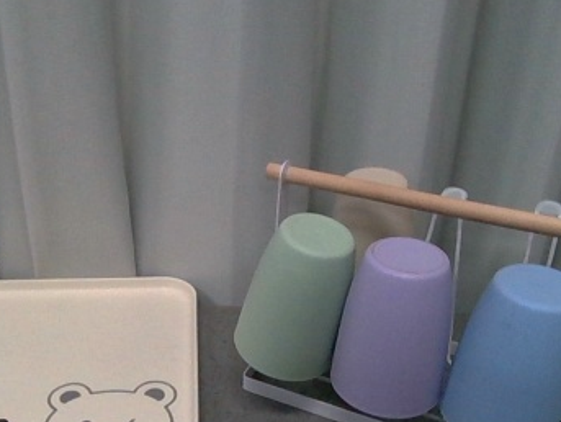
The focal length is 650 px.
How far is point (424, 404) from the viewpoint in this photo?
438 millimetres

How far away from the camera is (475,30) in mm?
606

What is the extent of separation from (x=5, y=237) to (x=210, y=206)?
21.4 cm

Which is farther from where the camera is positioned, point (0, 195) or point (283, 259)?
point (0, 195)

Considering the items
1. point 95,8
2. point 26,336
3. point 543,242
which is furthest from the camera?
point 26,336

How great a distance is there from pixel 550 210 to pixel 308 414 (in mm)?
240

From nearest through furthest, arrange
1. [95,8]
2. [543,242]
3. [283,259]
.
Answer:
[283,259], [543,242], [95,8]

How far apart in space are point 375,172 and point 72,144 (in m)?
0.266

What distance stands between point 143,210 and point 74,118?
115mm

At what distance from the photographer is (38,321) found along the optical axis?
60.9 cm

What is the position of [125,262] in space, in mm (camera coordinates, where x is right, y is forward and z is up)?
(-159, 656, -52)

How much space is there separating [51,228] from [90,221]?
39mm

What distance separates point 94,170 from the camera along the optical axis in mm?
595

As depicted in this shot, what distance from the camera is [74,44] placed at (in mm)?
541

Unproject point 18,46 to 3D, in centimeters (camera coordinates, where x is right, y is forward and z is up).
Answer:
(-21.3, 52.8, 13.3)

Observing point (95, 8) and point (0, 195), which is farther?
point (0, 195)

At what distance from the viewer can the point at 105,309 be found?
0.634 metres

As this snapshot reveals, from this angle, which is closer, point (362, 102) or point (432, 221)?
point (432, 221)

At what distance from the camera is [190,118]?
0.584 m

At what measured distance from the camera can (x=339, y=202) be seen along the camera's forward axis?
21.37 inches

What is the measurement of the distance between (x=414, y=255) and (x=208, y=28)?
262mm

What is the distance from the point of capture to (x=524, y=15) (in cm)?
59.6

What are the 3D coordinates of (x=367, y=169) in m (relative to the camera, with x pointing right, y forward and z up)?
(0.073, 0.575, 0.034)
